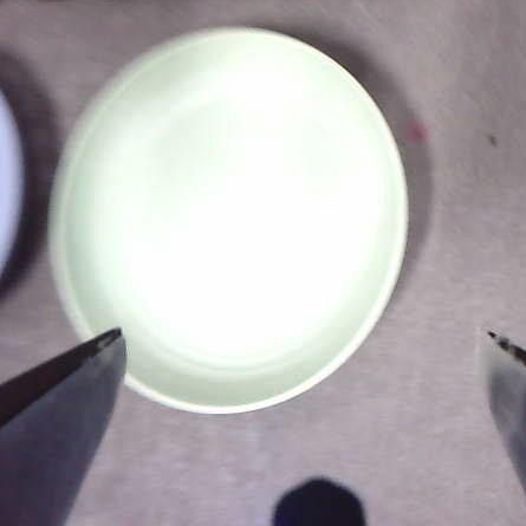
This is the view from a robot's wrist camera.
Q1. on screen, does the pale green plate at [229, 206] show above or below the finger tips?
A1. above

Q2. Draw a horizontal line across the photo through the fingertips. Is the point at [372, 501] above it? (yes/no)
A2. no

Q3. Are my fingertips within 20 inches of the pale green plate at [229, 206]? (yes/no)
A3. yes

